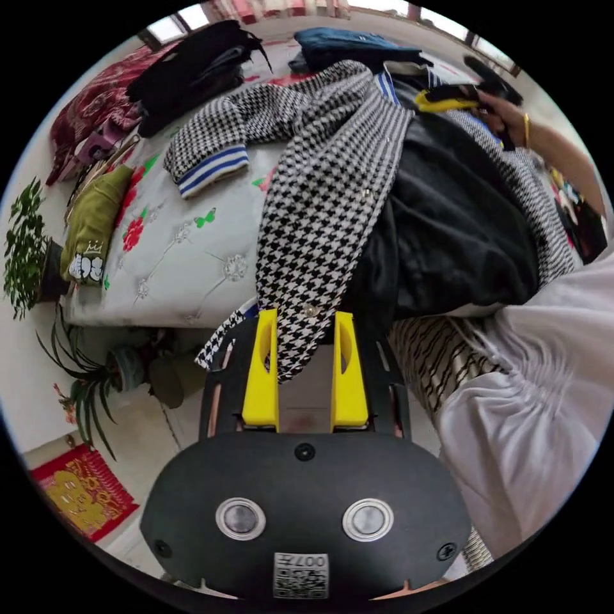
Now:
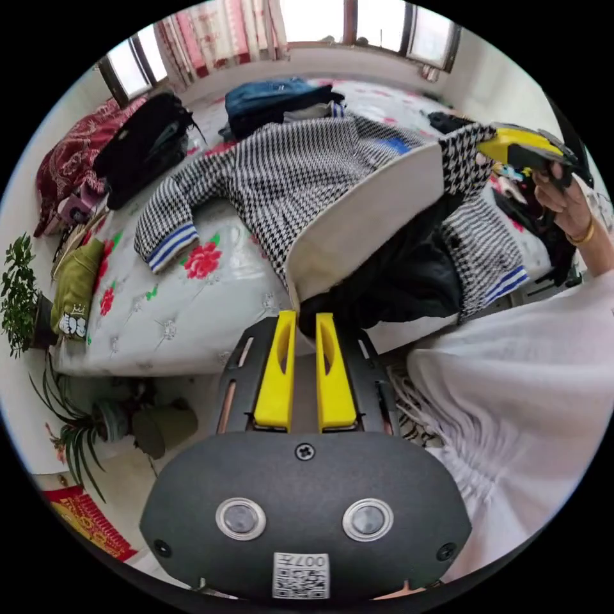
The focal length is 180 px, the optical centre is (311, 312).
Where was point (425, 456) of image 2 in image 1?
on the gripper
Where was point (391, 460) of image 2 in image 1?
on the gripper
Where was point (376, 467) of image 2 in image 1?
on the gripper
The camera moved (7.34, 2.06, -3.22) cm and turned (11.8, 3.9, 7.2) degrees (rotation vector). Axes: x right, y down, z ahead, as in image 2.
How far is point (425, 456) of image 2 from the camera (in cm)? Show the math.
In image 1: it moves with the camera, so can't triangulate
Depth by eye ≈ 4.1 cm
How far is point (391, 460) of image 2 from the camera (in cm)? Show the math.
In image 1: it moves with the camera, so can't triangulate
Depth by eye ≈ 4.2 cm
